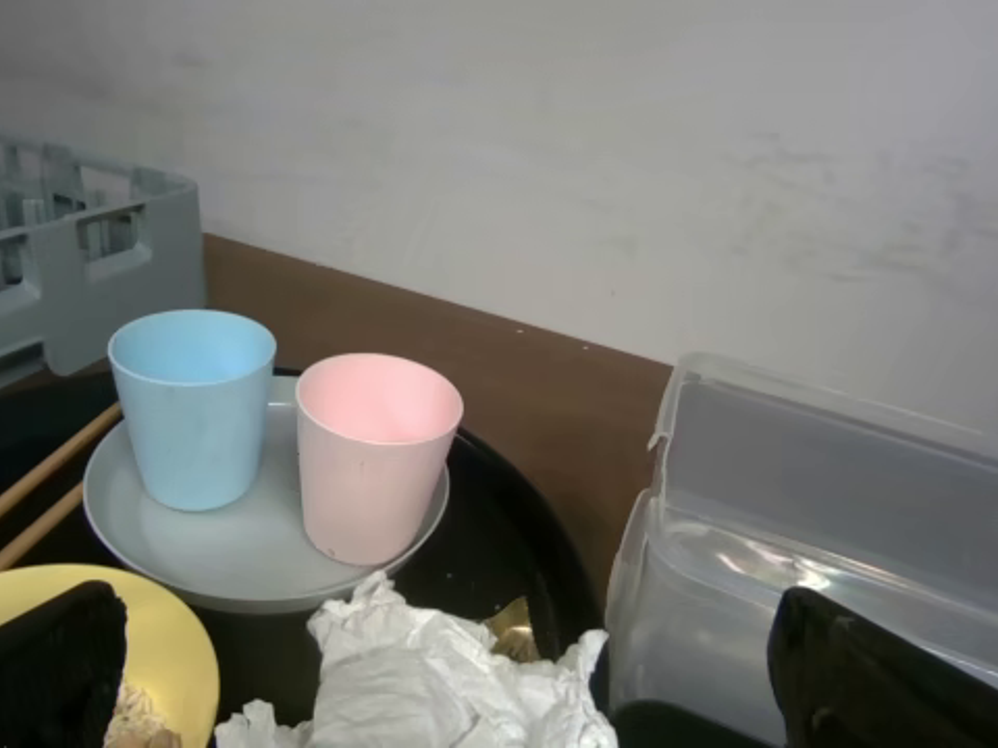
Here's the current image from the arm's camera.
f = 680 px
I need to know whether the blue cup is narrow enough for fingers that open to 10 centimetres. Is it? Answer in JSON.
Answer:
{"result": true}
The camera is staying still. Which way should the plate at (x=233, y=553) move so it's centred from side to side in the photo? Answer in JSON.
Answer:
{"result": "right"}
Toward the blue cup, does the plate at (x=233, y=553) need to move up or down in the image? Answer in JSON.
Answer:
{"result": "up"}
